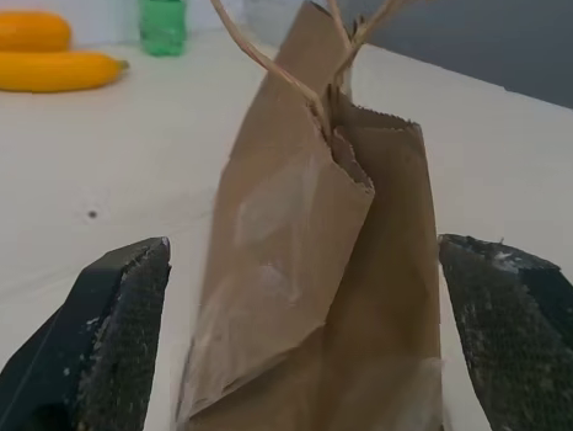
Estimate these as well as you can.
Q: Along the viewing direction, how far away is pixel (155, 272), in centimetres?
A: 9.3cm.
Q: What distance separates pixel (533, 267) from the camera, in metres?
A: 0.076m.
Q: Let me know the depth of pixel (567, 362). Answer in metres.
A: 0.065m.
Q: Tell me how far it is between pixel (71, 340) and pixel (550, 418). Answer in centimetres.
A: 6.6cm.
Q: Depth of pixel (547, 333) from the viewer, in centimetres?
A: 6.8cm.
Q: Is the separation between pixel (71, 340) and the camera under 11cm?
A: Yep.
